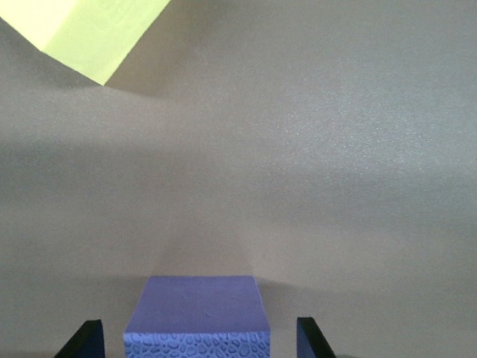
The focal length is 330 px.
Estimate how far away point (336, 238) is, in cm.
18.6
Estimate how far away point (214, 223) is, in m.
0.182
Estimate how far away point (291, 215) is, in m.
0.183
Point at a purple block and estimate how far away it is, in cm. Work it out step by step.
Location: (196, 340)
Edges: (124, 342), (269, 341)
Apparent size = √((269 − 124)² + (342 − 341)²) = 145 px
True size ≈ 5.7 cm
Distance from the camera = focal length × true size / apparent size = 330 × 5.7 / 145 = 13.0 cm
